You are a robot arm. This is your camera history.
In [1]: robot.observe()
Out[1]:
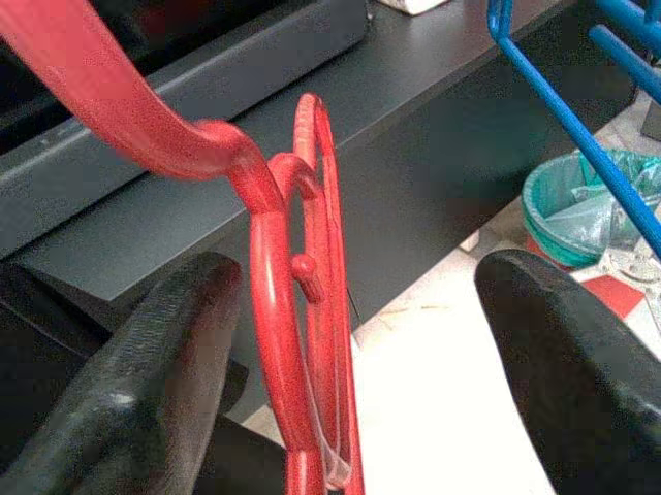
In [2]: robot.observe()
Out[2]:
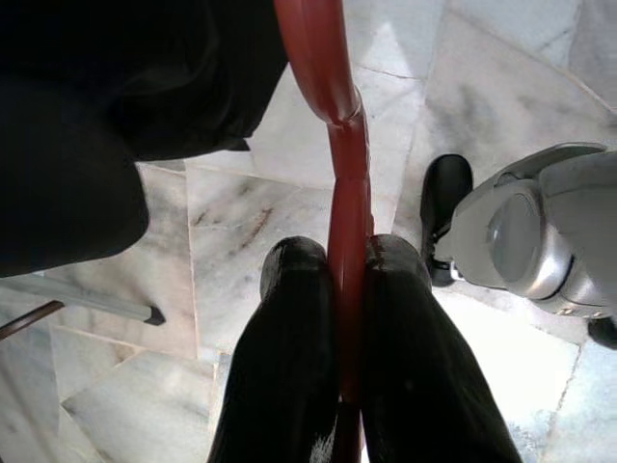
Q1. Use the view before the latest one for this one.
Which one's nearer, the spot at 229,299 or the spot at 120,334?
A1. spot at 120,334

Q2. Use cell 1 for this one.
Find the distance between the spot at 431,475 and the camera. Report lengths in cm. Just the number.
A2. 73.4

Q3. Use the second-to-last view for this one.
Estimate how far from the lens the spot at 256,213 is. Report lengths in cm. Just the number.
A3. 8.3

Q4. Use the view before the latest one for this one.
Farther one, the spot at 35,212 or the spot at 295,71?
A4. spot at 295,71

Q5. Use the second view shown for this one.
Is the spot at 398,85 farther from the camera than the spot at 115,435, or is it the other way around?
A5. spot at 115,435

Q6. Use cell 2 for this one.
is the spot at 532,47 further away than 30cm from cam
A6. yes

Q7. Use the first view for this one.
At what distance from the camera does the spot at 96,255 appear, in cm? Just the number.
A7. 45.0

